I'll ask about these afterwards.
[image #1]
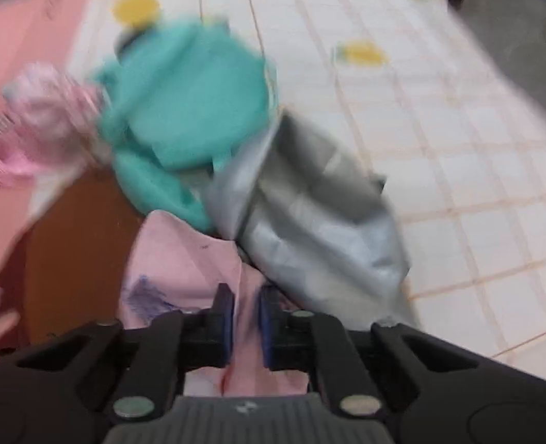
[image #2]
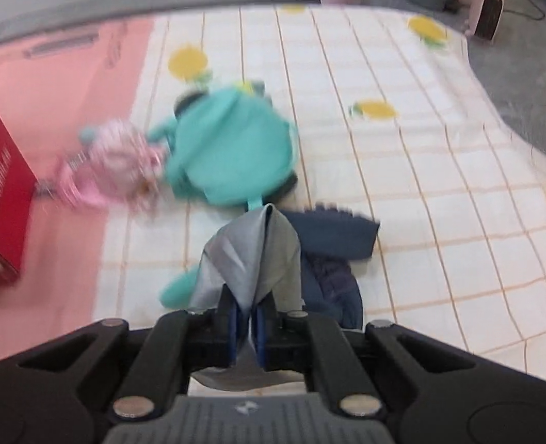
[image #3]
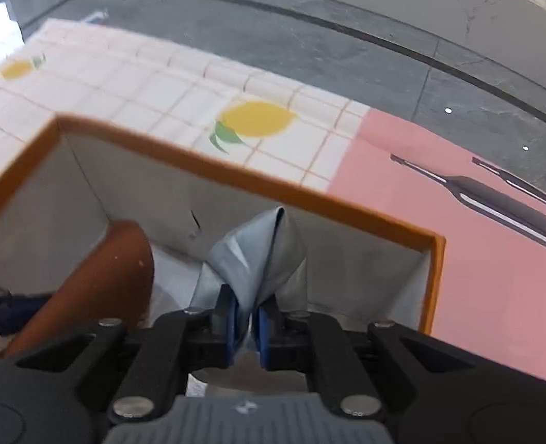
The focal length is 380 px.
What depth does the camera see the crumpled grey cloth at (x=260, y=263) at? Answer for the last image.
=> That's 11.0 cm.
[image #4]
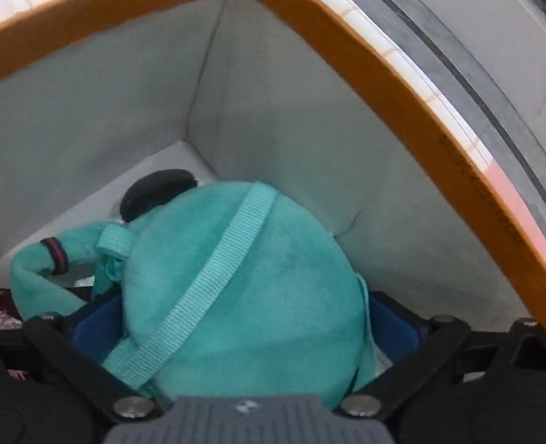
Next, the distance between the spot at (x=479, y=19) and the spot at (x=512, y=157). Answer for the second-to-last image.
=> Best guess: 55.0 cm.
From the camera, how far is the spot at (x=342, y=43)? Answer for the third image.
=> Around 112.8 cm.
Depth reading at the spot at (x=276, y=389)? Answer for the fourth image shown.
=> It's roughly 10.9 cm from the lens.
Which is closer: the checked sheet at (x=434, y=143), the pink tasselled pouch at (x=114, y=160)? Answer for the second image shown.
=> The pink tasselled pouch.
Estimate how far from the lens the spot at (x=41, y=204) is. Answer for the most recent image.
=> Its depth is about 14.6 cm.
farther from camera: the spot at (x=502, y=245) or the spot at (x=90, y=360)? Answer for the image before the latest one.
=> The spot at (x=502, y=245) is further.
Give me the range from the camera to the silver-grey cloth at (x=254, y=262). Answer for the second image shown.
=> Roughly 11.3 cm from the viewpoint.
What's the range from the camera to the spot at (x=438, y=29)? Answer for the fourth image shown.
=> It's about 113.9 cm away.
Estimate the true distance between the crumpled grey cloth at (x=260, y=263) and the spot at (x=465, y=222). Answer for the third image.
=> It comes to 23.0 cm.
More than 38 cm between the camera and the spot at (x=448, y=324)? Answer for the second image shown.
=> no
